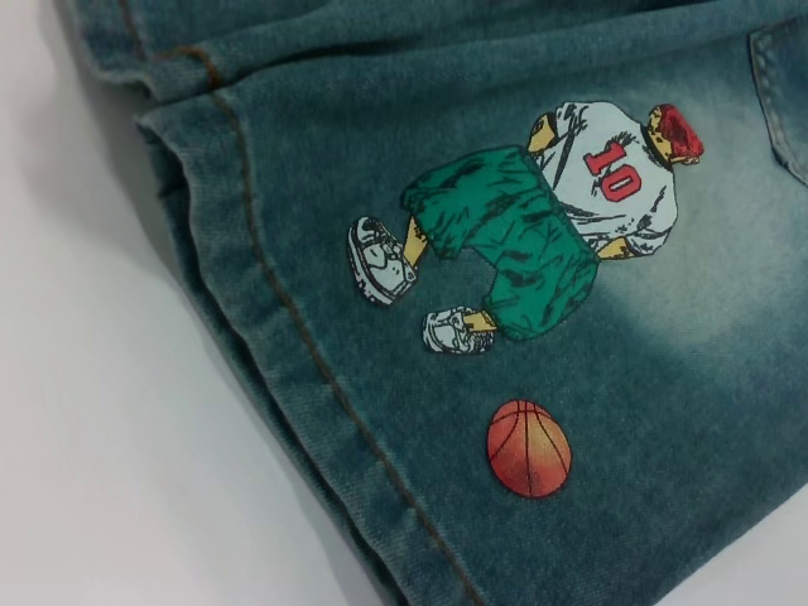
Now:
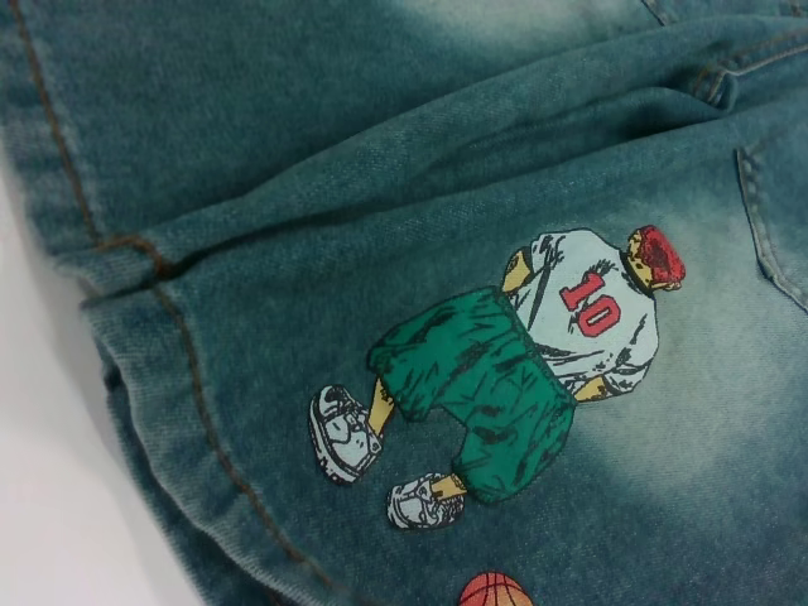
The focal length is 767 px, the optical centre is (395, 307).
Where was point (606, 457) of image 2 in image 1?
[628, 311]
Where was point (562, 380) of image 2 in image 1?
[586, 238]
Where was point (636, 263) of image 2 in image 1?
[657, 137]
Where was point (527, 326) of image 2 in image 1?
[552, 185]
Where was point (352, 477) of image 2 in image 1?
[389, 300]
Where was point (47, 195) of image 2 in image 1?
[99, 19]
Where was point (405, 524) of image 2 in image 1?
[440, 348]
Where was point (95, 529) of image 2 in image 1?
[152, 323]
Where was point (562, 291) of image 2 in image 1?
[586, 156]
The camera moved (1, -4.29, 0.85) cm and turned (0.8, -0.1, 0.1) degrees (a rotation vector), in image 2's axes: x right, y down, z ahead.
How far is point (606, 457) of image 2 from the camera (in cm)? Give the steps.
In image 1: (628, 311)
Lens distortion: small
Corrected for the turn = (628, 311) rotated by (-0.8, 0.1, -0.1) degrees = (630, 321)
Disparity in y = 321 - 457 = -136 px
Pixels from centre = 321 - 307 = 14 px
Depth = (focal length * move down - pixels from centre * move ahead) / disparity = (767 * (-4.29) - 14 * 0.85) / (-136) = (-3290.43 - 11.9) / (-136) = -3302.33 / (-136) = 24.3 cm
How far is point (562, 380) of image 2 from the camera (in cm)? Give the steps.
In image 1: (586, 238)
Lens distortion: small
Corrected for the turn = (586, 238) rotated by (-0.8, 0.1, -0.1) degrees = (587, 248)
Disparity in y = 248 - 380 = -132 px
Pixels from centre = 248 - 307 = -59 px
Depth = (focal length * move down - pixels from centre * move ahead) / disparity = (767 * (-4.29) - (-59) * 0.85) / (-132) = (-3290.43 - (-50.15)) / (-132) = -3240.28 / (-132) = 24.5 cm
